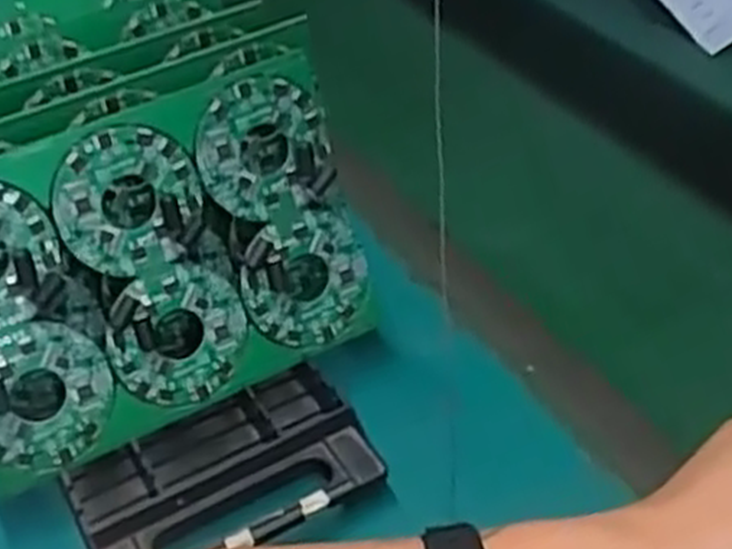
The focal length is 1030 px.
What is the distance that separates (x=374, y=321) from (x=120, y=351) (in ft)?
0.443

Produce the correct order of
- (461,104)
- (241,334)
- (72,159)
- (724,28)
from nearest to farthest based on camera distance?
1. (72,159)
2. (241,334)
3. (461,104)
4. (724,28)

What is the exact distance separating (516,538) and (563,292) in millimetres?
234

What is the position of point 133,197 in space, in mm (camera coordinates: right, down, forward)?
(-112, -37, 492)

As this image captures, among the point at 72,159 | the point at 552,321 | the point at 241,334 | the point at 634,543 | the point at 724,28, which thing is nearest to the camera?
the point at 634,543

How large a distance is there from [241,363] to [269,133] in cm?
11.4

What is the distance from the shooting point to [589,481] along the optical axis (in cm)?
51.2

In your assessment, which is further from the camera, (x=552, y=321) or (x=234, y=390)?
(x=552, y=321)

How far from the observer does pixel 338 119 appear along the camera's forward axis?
0.807 m

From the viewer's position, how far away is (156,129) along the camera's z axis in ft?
1.561

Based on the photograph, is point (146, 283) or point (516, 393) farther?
point (516, 393)

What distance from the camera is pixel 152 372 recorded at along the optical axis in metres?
0.491

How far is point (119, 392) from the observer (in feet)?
1.597

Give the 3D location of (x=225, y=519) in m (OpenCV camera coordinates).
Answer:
(-0.066, 0.115, 0.482)

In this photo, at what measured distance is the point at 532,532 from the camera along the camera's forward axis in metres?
0.410

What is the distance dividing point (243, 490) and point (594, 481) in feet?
0.568

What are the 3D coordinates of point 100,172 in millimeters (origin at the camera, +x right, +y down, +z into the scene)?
(-120, -46, 461)

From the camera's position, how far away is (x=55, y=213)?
460mm

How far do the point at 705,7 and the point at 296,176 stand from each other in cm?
48.0

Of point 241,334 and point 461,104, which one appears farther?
point 461,104

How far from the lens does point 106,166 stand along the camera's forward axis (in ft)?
1.518

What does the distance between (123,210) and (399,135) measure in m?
0.308

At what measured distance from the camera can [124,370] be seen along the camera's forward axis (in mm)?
485
